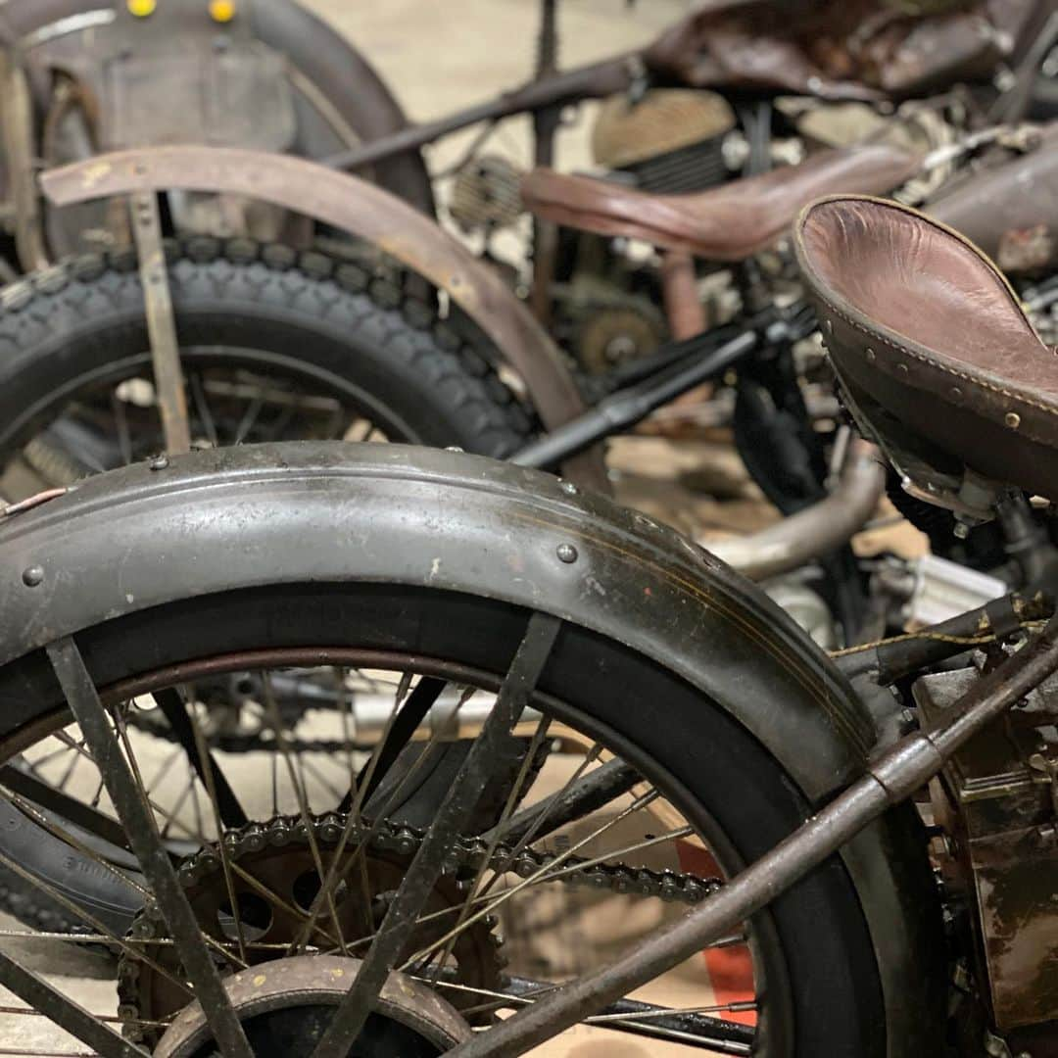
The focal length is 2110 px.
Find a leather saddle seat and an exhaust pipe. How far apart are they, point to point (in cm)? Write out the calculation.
Leather saddle seat: at (715, 208), depth ≈ 207.7 cm
Exhaust pipe: at (811, 521), depth ≈ 206.0 cm
Difference across the image ≈ 32.3 cm
Depth difference = 207.7 − 206.0 = 1.7 cm
Total distance = √(difference across the image² + depth difference²) = √(32.3² + 1.7²) = 32.3 cm
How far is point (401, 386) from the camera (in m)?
1.998
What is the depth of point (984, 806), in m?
1.442
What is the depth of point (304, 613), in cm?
136.2
